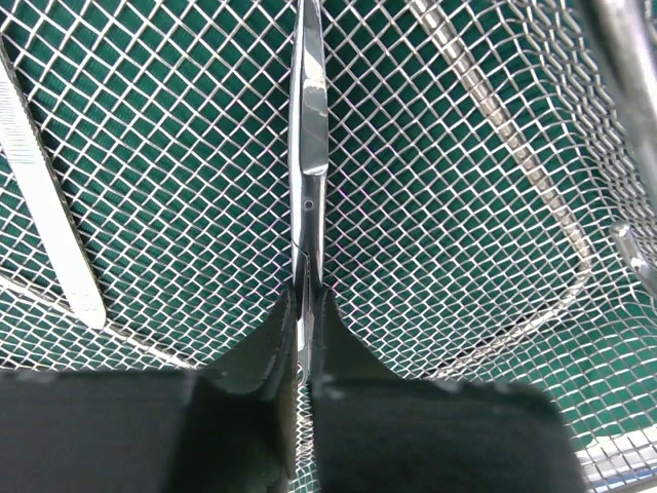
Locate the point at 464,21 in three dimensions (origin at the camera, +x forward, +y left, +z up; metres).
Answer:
(0.099, -0.034, 0.057)

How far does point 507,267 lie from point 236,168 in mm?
107

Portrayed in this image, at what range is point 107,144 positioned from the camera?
0.363 feet

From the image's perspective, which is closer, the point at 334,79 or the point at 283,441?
the point at 283,441

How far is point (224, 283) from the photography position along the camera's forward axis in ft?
0.48

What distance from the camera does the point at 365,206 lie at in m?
0.13

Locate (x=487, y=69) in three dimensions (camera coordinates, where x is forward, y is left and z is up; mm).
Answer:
(107, -43, 48)

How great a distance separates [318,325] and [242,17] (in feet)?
0.25

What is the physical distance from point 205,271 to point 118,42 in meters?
0.07

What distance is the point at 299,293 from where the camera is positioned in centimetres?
13.6

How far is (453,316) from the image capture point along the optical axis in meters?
0.17

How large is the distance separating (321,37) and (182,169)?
2.11 inches

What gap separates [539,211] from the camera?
0.14 m

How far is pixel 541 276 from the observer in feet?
0.52

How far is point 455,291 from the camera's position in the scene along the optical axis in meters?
0.16

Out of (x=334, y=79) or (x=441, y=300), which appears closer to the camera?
(x=334, y=79)

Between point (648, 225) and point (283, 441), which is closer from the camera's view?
point (283, 441)
